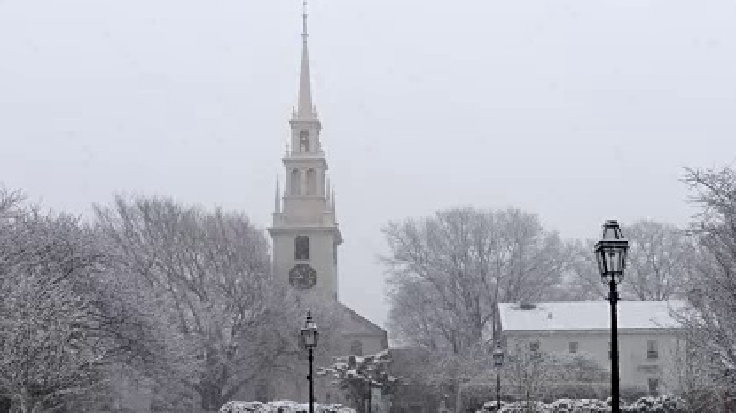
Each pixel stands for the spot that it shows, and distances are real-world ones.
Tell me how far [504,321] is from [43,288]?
4313cm

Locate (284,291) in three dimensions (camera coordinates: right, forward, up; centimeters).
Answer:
(-560, 7781, -573)

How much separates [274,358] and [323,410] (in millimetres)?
35416

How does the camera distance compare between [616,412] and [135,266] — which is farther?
[135,266]

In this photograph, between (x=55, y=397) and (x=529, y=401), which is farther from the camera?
(x=529, y=401)

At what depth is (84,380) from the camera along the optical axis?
35.0 meters

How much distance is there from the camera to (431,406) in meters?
79.2

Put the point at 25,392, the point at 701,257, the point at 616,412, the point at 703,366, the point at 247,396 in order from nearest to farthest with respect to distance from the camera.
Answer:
the point at 616,412
the point at 25,392
the point at 703,366
the point at 701,257
the point at 247,396

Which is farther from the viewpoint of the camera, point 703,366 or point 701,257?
point 701,257

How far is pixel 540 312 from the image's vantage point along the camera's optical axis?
76.9 metres

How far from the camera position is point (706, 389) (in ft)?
122

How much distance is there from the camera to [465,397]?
201 ft

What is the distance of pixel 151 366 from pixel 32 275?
9.44 m

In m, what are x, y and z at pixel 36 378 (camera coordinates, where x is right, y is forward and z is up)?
(-8.03, 28.23, -4.17)

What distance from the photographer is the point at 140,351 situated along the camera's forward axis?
4704 cm

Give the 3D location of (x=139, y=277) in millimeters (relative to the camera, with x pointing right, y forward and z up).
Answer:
(-12288, 62637, -3828)

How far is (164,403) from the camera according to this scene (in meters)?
70.0

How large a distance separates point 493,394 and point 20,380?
33886 mm

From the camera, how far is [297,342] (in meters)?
75.1

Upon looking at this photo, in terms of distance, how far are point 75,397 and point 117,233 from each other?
29.6 meters

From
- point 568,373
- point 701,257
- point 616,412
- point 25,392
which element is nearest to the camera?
point 616,412

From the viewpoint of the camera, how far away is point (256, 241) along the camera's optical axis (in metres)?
76.6

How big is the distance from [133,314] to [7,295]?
37.6 feet
